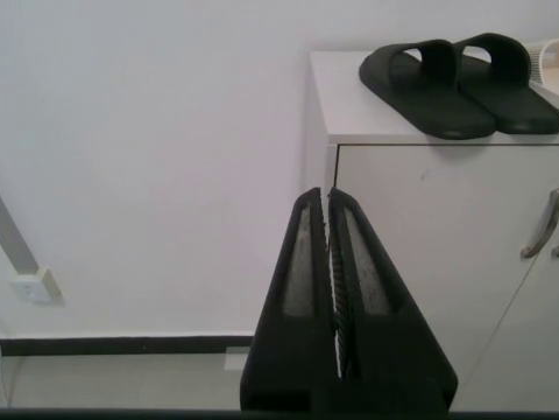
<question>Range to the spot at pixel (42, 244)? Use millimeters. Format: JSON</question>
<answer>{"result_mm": 836}</answer>
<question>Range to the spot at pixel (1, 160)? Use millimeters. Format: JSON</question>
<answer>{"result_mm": 720}</answer>
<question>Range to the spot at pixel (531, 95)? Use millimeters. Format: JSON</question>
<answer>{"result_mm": 411}</answer>
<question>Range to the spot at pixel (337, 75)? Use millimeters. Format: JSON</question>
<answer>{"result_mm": 508}</answer>
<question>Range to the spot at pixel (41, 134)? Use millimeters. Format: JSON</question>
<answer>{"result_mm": 692}</answer>
